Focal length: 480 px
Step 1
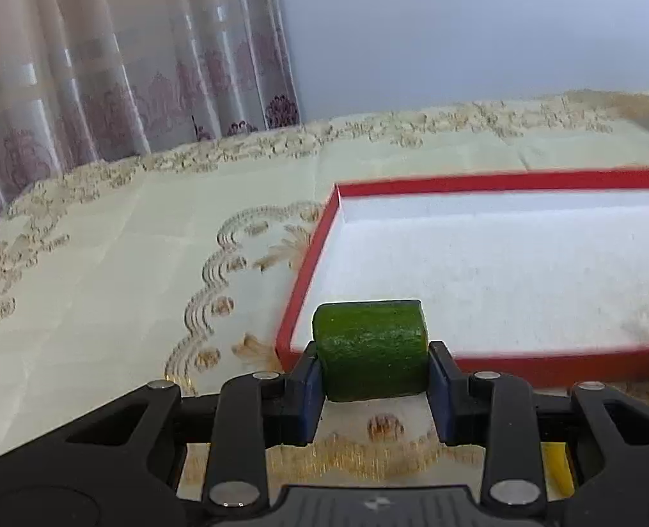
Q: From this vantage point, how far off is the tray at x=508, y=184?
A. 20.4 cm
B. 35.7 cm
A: B
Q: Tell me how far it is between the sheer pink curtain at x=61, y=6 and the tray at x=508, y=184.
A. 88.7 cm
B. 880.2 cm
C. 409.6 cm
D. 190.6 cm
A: A
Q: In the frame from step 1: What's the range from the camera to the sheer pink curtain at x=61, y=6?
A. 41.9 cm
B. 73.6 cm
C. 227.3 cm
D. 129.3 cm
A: B
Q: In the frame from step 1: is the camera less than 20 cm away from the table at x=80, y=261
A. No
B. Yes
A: A
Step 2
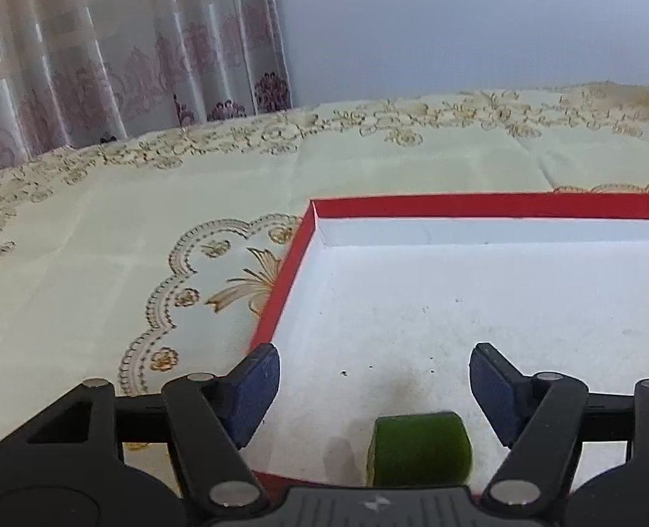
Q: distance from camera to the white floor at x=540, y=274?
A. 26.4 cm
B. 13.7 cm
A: A
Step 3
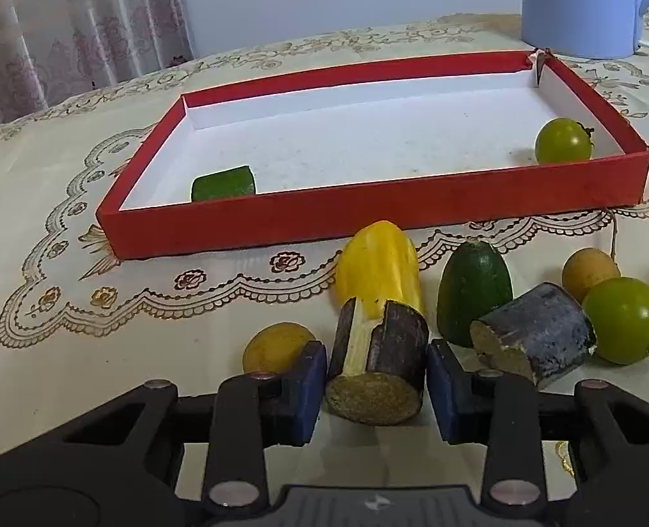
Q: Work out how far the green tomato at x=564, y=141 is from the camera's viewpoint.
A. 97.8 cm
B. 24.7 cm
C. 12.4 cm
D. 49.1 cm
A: B
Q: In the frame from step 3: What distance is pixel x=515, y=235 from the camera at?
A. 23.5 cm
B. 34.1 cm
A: A
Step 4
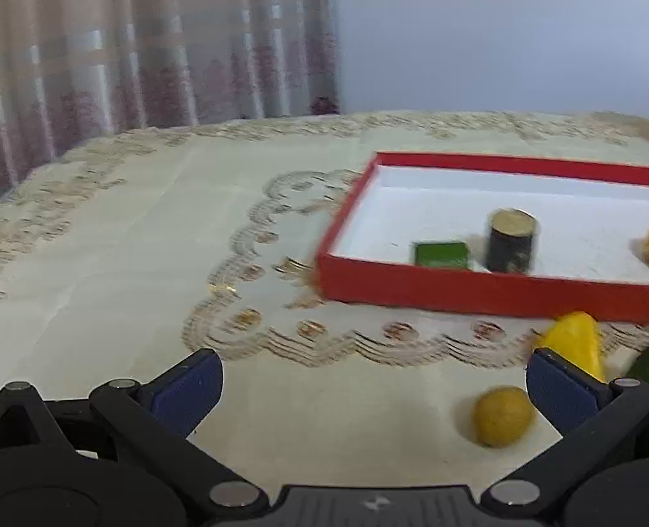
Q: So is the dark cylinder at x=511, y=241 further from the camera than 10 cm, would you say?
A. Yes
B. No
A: A
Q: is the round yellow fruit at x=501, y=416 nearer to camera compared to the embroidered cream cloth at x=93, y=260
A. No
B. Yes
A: B
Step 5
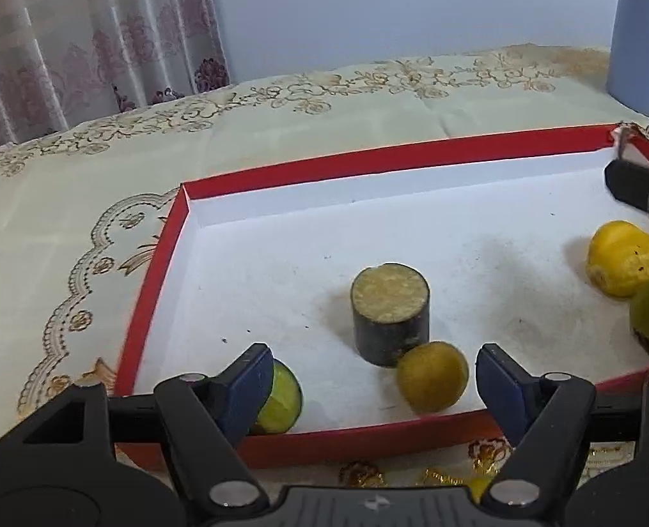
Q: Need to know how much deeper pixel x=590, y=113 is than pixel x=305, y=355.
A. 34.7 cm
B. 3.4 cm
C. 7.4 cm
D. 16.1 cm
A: D
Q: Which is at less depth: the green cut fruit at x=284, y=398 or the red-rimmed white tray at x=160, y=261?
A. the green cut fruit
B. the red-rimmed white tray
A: A
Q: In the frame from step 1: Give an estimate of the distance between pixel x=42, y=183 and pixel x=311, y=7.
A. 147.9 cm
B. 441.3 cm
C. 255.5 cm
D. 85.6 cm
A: D
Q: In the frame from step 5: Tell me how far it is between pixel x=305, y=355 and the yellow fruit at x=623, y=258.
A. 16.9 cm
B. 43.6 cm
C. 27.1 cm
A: A
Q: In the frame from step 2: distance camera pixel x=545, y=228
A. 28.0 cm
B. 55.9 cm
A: A
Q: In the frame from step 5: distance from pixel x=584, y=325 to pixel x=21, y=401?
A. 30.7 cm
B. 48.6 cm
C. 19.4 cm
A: A
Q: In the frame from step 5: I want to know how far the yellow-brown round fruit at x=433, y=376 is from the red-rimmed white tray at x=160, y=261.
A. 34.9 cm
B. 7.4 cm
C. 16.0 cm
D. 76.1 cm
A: C
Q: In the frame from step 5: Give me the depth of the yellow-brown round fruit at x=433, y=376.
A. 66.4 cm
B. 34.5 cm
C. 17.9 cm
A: C
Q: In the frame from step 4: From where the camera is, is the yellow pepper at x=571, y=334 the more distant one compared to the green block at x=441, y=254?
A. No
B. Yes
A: A
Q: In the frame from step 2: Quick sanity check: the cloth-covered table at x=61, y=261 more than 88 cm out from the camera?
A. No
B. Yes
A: A
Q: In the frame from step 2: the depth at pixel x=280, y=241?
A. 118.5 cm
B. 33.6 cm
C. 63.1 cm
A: B
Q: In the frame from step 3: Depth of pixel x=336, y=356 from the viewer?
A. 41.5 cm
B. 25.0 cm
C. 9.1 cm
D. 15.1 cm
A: D
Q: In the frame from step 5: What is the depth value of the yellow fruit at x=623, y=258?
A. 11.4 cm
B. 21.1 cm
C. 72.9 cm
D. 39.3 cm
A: B
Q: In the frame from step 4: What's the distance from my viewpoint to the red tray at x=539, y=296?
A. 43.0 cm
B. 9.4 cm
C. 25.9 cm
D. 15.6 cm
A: C
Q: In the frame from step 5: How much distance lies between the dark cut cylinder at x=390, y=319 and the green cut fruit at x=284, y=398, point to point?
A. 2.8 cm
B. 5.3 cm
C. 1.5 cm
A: B
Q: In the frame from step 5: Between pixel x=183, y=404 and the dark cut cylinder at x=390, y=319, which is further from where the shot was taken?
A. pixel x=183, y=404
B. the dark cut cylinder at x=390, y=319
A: B
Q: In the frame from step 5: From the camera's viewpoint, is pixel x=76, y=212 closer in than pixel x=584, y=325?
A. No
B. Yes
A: A
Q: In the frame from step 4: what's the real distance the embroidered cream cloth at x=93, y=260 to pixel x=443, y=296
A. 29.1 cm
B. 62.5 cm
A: A
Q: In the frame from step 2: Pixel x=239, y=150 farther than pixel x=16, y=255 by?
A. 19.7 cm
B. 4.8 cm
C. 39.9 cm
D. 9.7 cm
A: D
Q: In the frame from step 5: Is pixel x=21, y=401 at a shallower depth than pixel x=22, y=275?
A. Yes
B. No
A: A
